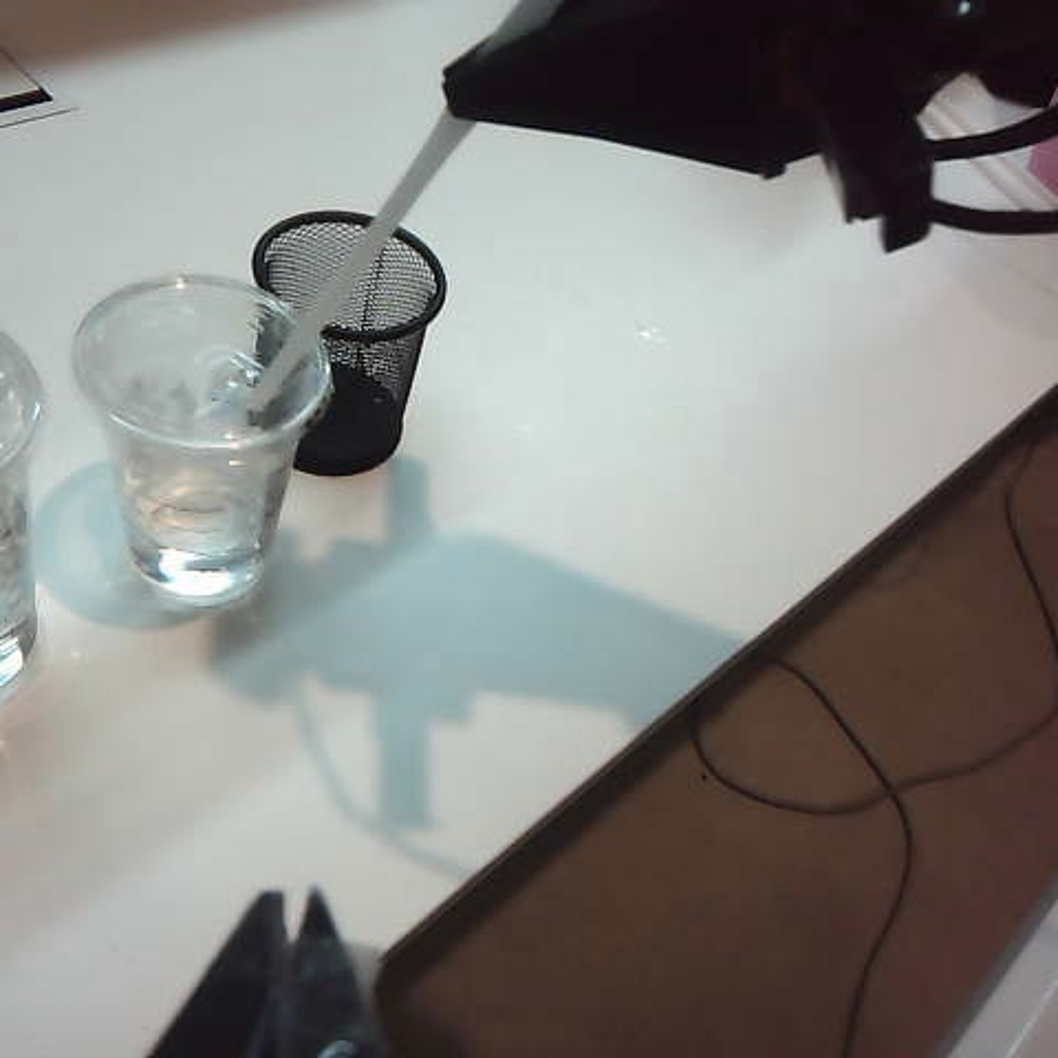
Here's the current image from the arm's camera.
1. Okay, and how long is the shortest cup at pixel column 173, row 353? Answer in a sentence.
In the real world, the longest dimension of the shortest cup at pixel column 173, row 353 is about 13.7cm.
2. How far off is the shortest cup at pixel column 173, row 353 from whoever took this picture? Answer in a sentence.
The range from the camera to the shortest cup at pixel column 173, row 353 is 37.7cm.
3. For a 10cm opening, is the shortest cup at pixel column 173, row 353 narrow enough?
Yes.
